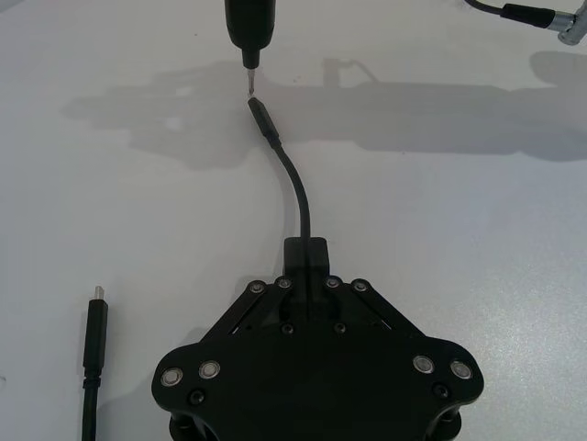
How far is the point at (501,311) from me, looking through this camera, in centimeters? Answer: Approximately 18.3 centimeters.
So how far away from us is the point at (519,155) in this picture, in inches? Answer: Close to 8.9 inches.
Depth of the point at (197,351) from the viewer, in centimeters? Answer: Maybe 10.6 centimeters.
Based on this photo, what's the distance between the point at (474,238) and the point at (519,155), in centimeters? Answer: That's roughly 7.0 centimeters.
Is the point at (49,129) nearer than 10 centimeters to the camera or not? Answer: no
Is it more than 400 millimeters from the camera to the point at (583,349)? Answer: no
